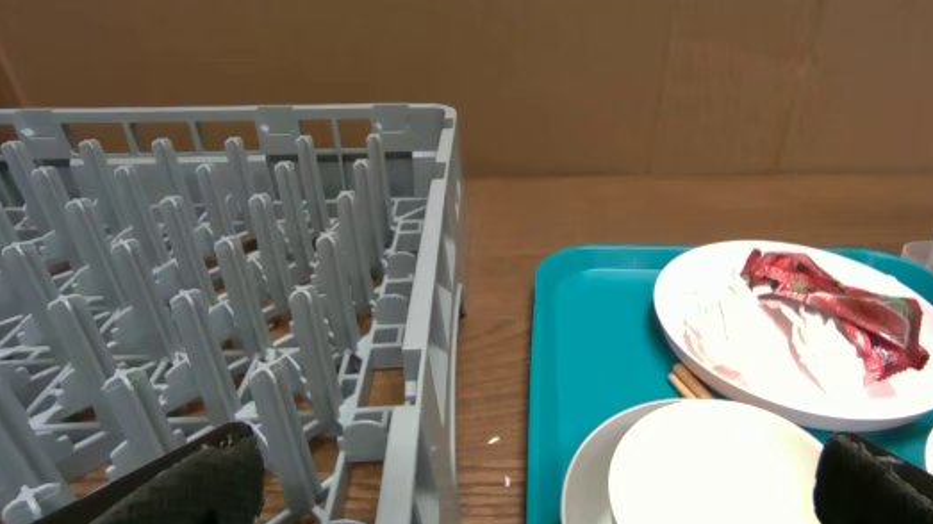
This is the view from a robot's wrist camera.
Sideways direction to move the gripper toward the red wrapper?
right
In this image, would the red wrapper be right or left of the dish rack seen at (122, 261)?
right
